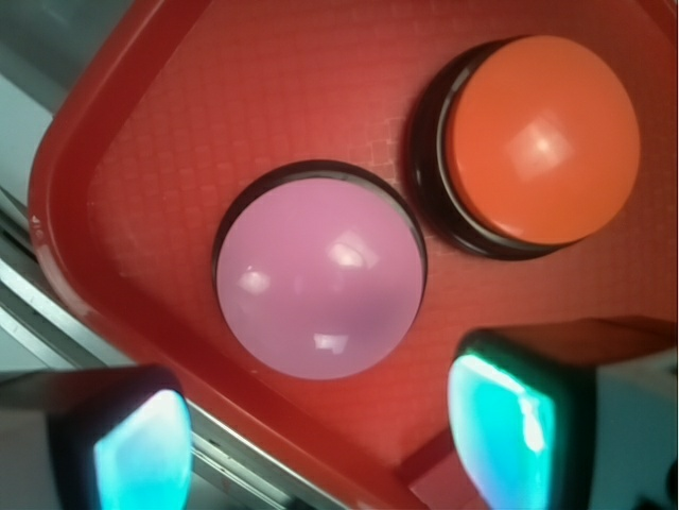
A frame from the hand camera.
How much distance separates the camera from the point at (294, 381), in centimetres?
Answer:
Approximately 15.7 centimetres
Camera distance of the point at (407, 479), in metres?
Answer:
Approximately 0.155 metres
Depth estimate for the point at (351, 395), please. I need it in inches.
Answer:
Approximately 6.2 inches
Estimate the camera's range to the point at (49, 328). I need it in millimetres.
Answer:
Approximately 142 millimetres
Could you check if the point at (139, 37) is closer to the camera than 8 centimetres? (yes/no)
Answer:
No
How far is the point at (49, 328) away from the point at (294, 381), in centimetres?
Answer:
Approximately 10.8 centimetres
